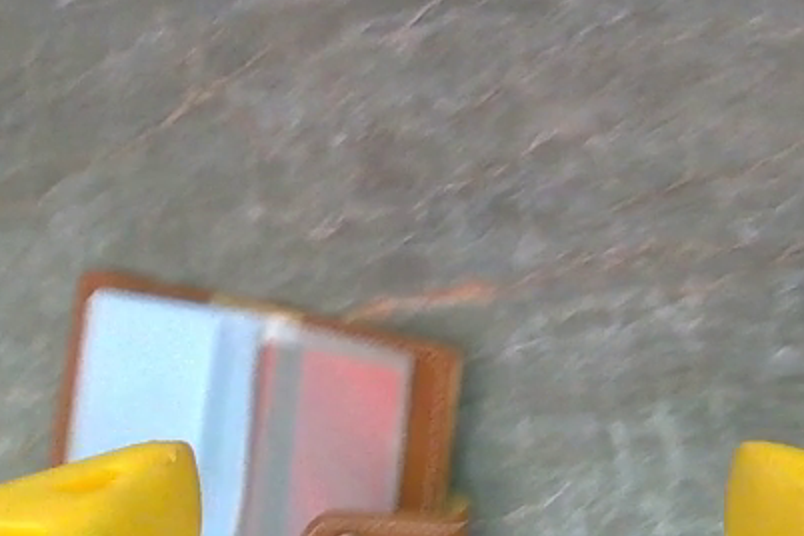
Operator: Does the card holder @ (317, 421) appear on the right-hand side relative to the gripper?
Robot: no
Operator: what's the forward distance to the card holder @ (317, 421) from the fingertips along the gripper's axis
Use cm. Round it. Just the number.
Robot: 12
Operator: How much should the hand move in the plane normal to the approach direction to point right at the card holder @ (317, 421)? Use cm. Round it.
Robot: 4 to the left and 10 down
